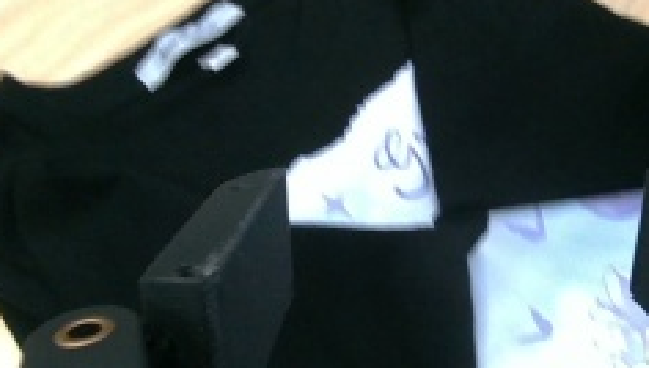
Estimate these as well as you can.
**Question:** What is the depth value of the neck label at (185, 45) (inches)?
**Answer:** about 11 in

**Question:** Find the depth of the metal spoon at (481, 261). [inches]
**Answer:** I can't answer that: there isn't a metal spoon in the photo.

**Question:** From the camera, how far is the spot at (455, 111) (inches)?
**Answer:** about 10 in

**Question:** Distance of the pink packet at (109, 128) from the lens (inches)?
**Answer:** This photo doesn't show any pink packet.

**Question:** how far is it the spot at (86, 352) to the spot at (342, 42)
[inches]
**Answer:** about 9 in

